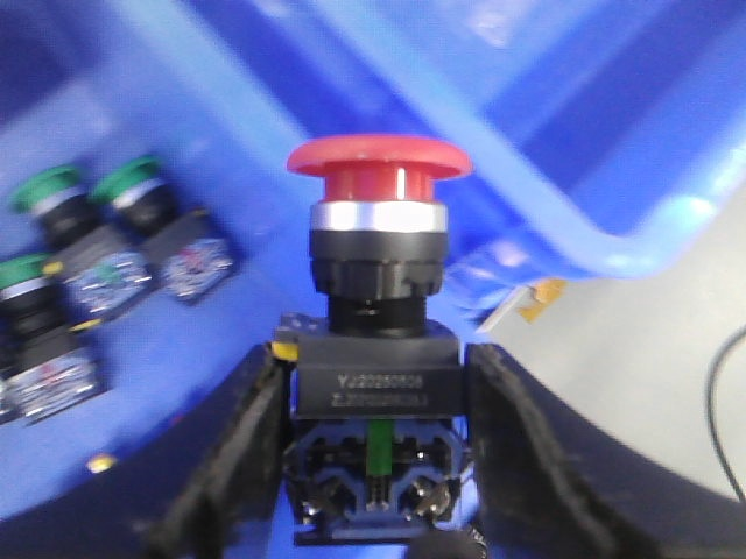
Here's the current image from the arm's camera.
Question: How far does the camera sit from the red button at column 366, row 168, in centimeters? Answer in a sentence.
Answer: Looking through the camera, the red button at column 366, row 168 is about 10.2 centimeters away.

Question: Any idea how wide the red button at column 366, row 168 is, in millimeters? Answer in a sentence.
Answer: To grasp the red button at column 366, row 168, the gripper must open about 12 millimeters.

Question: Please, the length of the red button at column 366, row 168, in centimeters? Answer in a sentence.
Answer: Measured along its longest side, the red button at column 366, row 168 is about 3.4 centimeters.

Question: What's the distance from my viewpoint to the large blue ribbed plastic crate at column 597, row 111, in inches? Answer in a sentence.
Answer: Measured from the camera, the large blue ribbed plastic crate at column 597, row 111 is 15.8 inches away.

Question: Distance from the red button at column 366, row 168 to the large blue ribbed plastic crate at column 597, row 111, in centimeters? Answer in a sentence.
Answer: The red button at column 366, row 168 lies at a distance from the large blue ribbed plastic crate at column 597, row 111 of about 34.9 centimeters.

